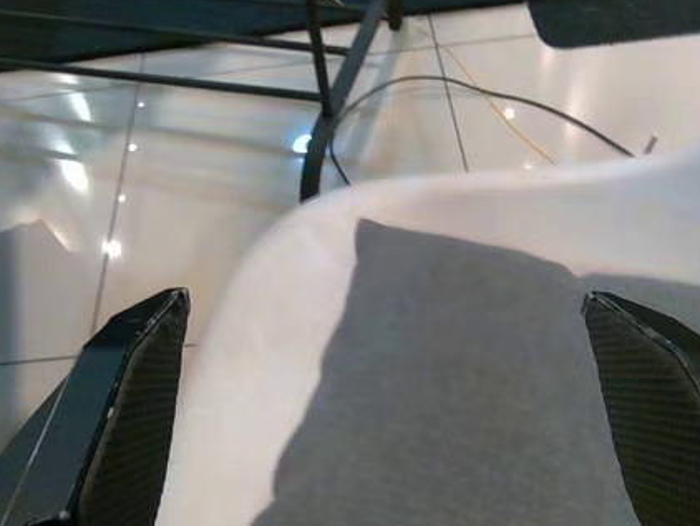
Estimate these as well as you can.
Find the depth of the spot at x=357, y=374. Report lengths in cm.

41.2 centimetres.

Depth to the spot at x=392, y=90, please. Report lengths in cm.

120.9 centimetres.

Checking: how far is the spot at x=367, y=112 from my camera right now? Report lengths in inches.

46.5 inches.

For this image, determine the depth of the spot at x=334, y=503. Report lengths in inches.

14.2 inches.

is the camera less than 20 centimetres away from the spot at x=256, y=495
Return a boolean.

False

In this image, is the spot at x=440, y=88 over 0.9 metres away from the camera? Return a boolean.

True

